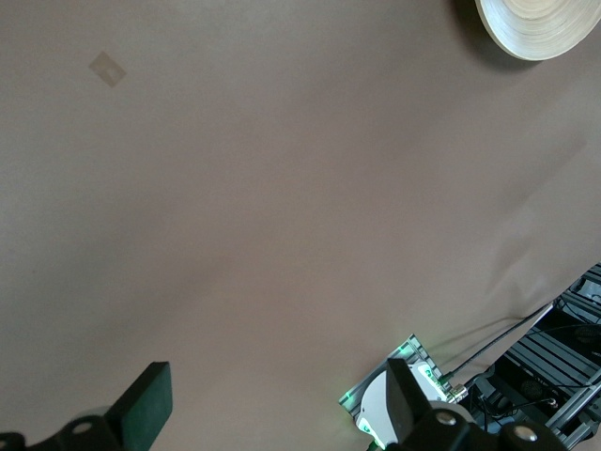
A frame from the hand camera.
Input: Distance of the point at [72, 359] from camera < 1 m? Answer in JSON.
Output: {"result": true}
Input: Looking at this photo, what's the depth of the point at [322, 364] (m)? A rough figure will do. Answer in JSON.
Output: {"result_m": 0.64}
Input: Is the point at [404, 234] less than 0.3 m out from the lens? Answer in JSON.
Output: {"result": false}
Input: In this image, which is closer: the point at [50, 142] or the point at [400, 113]? Answer in JSON.
Output: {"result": "point at [50, 142]"}
Input: From the camera, how far is the point at [61, 346] (m)? A rough figure will do. Answer in JSON.
Output: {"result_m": 0.47}
